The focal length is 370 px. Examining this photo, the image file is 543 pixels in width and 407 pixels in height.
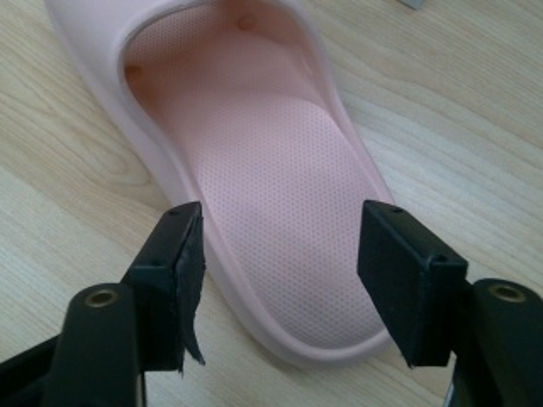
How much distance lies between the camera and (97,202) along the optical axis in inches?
7.29

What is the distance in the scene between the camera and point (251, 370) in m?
0.172

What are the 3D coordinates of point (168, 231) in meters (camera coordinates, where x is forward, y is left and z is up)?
(0.085, 0.024, -0.007)

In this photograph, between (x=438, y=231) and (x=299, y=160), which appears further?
(x=438, y=231)

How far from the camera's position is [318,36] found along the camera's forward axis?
0.149 metres

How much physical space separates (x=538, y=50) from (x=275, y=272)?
0.203 meters

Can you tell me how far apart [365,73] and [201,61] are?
0.301ft

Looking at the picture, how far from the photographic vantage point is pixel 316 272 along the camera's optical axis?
0.151 m

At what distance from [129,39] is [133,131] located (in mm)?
57

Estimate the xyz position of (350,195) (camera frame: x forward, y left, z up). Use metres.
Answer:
(0.160, -0.033, 0.003)

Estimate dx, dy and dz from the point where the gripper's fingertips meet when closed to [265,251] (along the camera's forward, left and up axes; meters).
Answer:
(0.041, 0.005, -0.014)

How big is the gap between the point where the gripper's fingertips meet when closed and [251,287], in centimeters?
5.1

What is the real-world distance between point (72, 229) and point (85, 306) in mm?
137

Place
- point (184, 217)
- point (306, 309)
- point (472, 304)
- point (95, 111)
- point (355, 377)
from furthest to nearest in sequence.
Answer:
point (95, 111) → point (355, 377) → point (306, 309) → point (184, 217) → point (472, 304)

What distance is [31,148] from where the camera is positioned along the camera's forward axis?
18.9 centimetres

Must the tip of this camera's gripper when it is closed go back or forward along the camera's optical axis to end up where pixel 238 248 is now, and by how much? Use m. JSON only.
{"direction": "forward", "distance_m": 0.042}

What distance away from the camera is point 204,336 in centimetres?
17.4

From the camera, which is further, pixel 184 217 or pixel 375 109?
pixel 375 109

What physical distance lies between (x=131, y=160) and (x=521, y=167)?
0.208 meters

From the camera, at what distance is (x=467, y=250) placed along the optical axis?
0.192 m

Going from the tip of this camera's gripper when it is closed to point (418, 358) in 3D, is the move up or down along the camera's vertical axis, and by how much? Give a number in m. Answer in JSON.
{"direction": "down", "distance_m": 0.026}

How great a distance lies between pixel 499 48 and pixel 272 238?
180 mm

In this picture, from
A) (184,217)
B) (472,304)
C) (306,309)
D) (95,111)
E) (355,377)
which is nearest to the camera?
(472,304)

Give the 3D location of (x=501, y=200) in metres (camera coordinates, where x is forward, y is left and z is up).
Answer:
(0.198, -0.120, 0.001)

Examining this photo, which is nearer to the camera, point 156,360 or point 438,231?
point 156,360

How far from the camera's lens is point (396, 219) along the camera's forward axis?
9.1cm

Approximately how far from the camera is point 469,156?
0.665 ft
